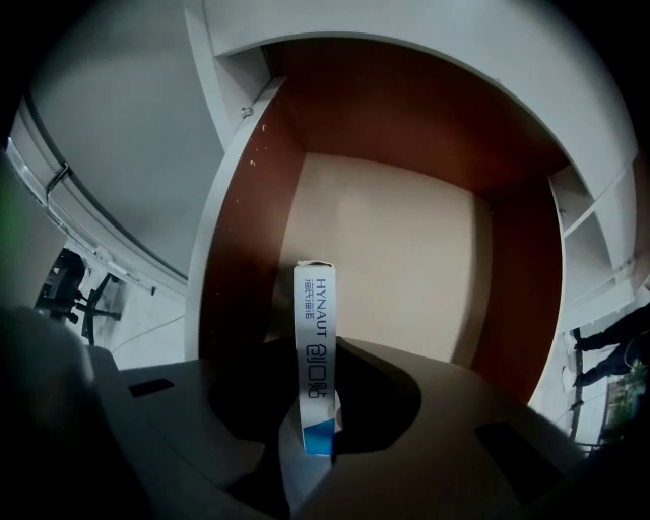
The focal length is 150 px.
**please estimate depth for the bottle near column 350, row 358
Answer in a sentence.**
I'd need a view that shows the bottle, and this one doesn't.

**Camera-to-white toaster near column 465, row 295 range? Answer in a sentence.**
I can't answer that: there isn't a white toaster in the photo.

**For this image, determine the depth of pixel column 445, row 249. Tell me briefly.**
14.8 cm.

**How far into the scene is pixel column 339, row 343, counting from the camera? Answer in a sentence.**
Pixel column 339, row 343 sits about 9.3 cm away.

